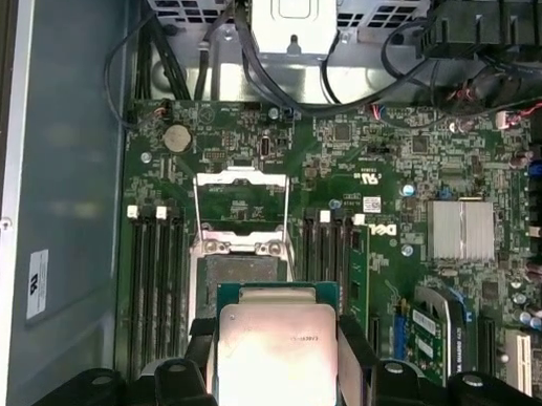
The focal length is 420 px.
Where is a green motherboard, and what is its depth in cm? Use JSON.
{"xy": [388, 209], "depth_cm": 30.7}
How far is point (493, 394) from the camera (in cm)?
9.7
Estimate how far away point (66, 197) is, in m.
0.222
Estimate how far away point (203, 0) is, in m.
0.288
